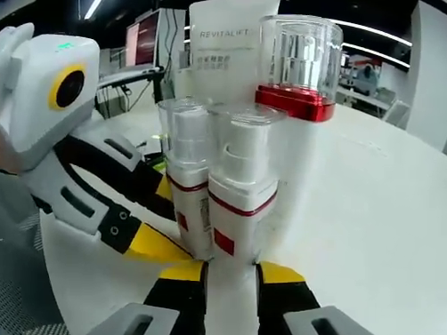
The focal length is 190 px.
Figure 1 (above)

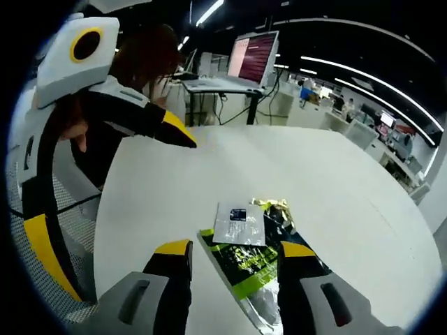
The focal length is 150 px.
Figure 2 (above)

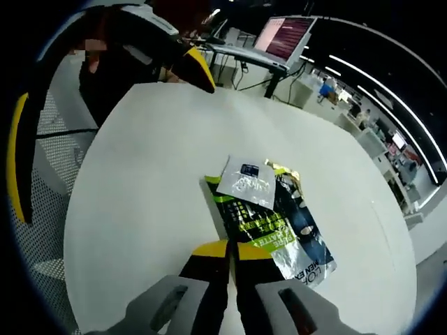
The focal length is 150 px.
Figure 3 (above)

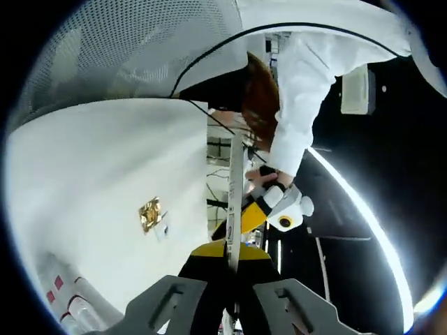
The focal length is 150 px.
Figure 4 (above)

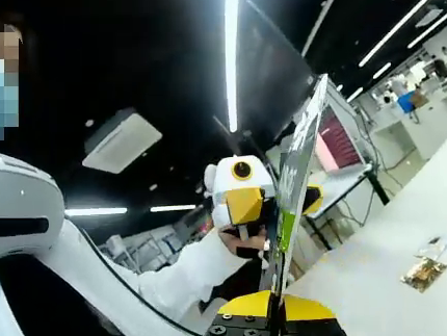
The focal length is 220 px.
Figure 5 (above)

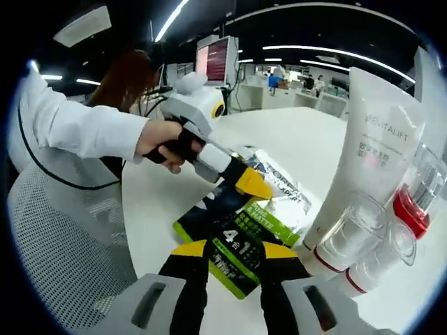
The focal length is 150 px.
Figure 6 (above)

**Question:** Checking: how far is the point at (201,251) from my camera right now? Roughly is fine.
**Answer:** 0.09 m

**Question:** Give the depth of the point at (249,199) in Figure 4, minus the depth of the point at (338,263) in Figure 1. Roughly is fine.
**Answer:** 0.08 m

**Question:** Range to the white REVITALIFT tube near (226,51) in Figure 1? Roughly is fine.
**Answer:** 0.09 m

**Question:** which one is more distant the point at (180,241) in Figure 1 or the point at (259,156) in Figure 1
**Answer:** the point at (180,241) in Figure 1

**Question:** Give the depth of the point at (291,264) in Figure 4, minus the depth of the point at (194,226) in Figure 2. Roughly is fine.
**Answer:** 3.57 m

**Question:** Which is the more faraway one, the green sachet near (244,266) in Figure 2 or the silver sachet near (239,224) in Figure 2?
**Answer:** the silver sachet

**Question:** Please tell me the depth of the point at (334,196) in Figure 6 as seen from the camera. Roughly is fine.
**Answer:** 0.09 m

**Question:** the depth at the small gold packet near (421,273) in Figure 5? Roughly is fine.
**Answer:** 0.21 m

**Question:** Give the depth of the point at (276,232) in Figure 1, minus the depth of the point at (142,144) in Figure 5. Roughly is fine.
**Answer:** -2.79 m

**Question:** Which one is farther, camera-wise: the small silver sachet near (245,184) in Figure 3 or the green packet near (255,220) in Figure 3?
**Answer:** the small silver sachet

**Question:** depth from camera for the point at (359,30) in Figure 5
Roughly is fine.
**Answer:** 3.19 m

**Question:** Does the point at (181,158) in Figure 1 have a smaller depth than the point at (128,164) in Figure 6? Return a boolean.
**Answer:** true

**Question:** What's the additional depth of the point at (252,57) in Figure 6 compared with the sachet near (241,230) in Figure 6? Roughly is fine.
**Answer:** 3.86 m

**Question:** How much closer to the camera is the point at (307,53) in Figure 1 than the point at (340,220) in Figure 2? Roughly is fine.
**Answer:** 0.15 m

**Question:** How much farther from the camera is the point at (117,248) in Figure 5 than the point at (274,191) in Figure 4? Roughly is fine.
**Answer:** 4.29 m

